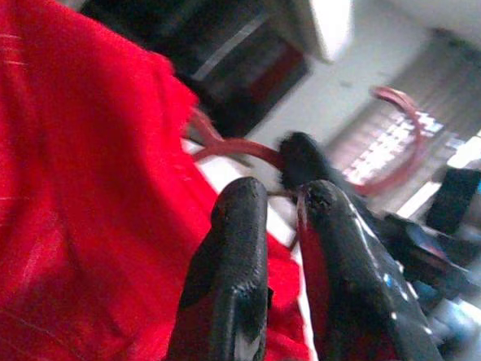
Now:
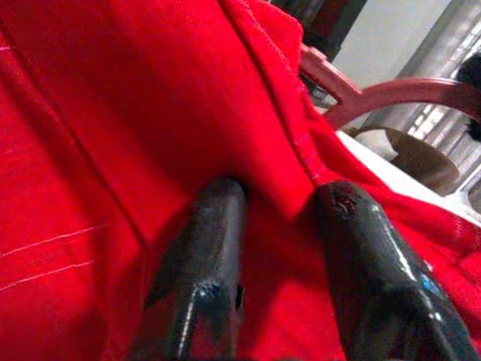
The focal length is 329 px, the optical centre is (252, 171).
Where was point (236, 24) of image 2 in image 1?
moved
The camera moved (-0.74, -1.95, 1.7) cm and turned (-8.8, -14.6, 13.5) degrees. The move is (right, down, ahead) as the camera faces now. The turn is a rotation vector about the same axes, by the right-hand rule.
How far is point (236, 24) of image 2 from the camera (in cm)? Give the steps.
In image 1: it moved, so can't triangulate
Estimated depth ≈ 8.8 cm
